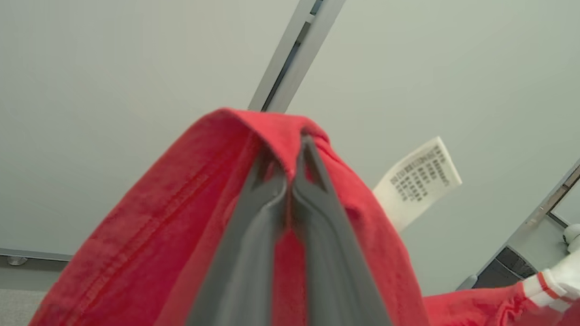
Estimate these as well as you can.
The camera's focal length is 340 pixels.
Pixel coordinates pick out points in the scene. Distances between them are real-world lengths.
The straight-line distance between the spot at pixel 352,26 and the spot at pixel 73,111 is 0.544 m.
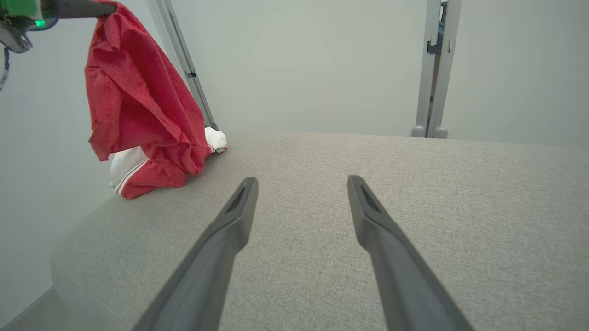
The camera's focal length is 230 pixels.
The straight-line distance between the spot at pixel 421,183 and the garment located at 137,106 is 0.426 m.
